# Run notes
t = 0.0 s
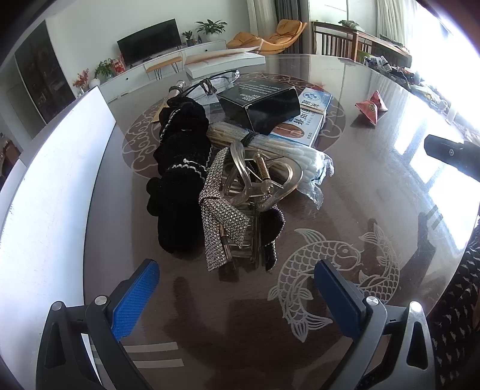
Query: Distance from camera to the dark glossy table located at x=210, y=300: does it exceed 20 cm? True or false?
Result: False
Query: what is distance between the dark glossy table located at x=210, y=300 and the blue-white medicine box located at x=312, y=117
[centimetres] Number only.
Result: 20.5
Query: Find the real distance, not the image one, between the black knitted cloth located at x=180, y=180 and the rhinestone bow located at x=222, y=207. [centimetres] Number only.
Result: 4.3
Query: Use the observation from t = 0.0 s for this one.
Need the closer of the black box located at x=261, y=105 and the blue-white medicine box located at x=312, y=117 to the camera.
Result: black box
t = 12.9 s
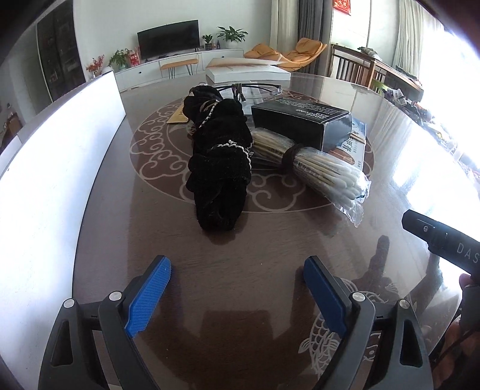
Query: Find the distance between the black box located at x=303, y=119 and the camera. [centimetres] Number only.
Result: 14.5
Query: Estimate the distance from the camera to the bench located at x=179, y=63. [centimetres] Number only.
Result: 183.3
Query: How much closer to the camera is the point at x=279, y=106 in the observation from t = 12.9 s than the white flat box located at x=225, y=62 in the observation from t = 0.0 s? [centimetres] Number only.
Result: 19.5
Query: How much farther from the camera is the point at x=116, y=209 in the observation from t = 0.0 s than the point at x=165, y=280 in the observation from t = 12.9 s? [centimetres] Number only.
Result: 6.7
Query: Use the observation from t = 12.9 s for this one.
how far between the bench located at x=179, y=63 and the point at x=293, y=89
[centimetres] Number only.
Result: 238.5
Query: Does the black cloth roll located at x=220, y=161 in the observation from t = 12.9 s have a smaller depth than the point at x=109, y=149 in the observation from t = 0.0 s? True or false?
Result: True
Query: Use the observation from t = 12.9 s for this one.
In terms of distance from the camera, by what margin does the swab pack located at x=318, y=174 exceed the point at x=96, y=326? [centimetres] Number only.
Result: 8.7
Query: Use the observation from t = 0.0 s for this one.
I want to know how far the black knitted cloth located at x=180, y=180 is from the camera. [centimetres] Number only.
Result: 12.5
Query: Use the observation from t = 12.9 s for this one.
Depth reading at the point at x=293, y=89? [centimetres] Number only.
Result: 35.3
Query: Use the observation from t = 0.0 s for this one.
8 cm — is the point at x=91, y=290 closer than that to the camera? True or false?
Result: False
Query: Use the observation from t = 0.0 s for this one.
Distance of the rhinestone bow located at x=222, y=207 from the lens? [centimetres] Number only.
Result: 10.4
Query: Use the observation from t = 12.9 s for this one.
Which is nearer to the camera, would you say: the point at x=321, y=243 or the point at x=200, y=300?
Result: point at x=200, y=300
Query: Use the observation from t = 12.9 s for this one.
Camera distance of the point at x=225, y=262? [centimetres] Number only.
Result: 12.5
